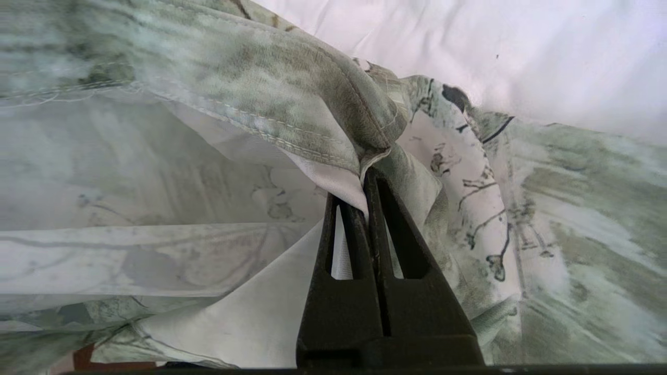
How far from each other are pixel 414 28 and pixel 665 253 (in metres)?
0.196

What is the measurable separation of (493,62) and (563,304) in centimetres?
13.5

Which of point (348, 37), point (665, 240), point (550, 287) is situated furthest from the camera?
point (348, 37)

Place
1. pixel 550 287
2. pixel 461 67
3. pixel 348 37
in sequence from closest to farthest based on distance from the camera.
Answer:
pixel 550 287 < pixel 461 67 < pixel 348 37

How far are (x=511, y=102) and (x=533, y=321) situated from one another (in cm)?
11.6

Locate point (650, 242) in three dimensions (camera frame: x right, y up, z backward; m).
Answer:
(0.119, -0.020, -0.124)

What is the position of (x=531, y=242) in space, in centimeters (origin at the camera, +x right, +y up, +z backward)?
(9.5, -2.6, -15.9)

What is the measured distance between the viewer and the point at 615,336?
0.447ft

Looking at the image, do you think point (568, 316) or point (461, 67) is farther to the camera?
point (461, 67)

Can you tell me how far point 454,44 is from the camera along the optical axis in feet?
0.708

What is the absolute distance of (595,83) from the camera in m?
0.163

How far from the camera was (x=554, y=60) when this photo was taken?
0.173 m

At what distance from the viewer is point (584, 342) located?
14.4cm

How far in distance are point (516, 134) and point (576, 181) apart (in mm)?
34

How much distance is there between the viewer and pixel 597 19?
159mm

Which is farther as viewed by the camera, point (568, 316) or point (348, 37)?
point (348, 37)

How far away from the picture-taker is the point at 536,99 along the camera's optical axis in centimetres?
17.7

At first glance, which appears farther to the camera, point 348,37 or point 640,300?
point 348,37

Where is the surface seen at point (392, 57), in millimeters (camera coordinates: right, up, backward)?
(45, 103, -258)

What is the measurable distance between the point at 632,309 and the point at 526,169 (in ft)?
0.227

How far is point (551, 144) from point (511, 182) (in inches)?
1.09

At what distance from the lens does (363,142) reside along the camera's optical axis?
137 mm

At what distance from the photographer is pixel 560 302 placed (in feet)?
0.495
